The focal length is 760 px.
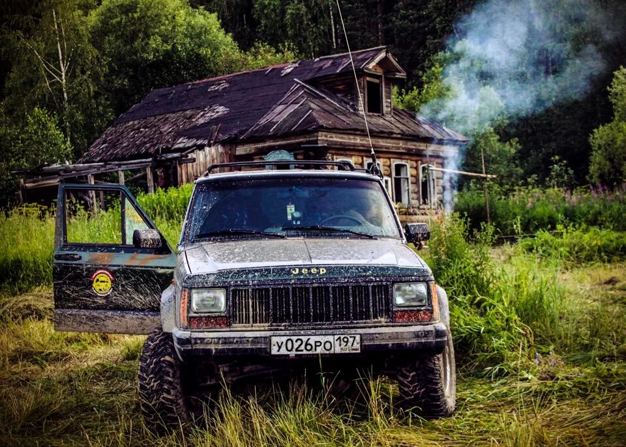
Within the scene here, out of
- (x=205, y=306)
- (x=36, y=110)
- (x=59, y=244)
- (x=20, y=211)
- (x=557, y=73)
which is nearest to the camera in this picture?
(x=205, y=306)

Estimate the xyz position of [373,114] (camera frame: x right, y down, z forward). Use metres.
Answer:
(2.11, -3.78, 26.30)

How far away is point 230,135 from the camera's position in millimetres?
24094

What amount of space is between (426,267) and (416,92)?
3436cm

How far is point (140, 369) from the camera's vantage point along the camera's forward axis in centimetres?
511

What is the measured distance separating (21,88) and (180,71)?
841 centimetres

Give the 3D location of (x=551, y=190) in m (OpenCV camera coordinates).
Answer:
(6.75, -0.93, 21.50)

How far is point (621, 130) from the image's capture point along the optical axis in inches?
1447

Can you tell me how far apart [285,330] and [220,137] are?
20.0 metres

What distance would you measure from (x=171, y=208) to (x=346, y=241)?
11579 millimetres

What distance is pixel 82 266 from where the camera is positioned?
247 inches

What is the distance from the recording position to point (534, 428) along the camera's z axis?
4434mm

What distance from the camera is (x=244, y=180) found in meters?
6.10

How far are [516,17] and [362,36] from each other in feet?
32.3

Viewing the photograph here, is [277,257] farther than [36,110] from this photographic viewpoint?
No

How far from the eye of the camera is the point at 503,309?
7.15m

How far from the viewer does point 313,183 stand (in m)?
6.12

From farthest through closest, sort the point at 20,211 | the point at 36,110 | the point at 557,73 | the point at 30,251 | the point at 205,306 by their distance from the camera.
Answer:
the point at 557,73 → the point at 36,110 → the point at 20,211 → the point at 30,251 → the point at 205,306

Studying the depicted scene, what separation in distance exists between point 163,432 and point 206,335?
2.77 ft

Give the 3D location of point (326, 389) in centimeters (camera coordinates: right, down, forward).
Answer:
(9, 117, 533)

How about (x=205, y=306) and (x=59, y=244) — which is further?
(x=59, y=244)

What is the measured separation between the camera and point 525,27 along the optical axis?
1704 inches
